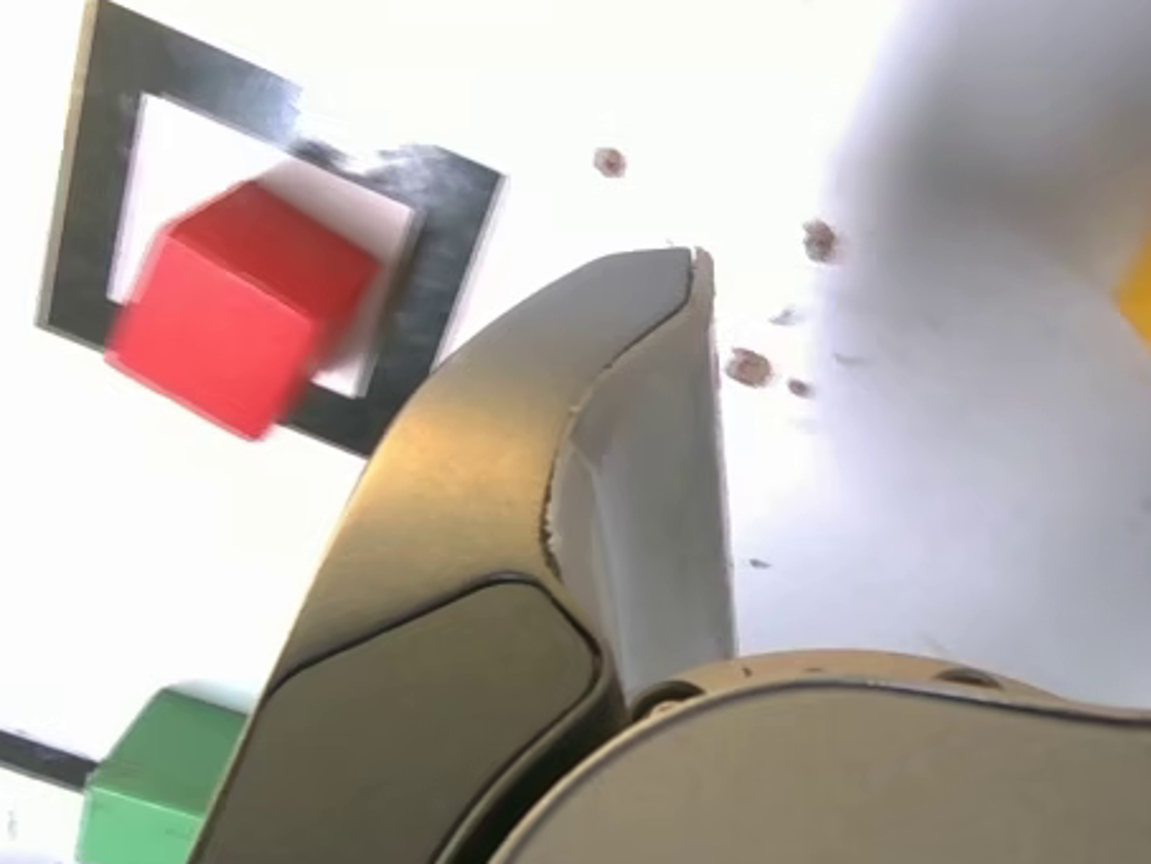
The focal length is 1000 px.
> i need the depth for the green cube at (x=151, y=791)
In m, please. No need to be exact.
0.30 m
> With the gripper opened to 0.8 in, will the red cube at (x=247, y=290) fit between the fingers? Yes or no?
No
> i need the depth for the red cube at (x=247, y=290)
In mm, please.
220 mm
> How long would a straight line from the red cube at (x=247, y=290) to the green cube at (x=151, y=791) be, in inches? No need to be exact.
7 in
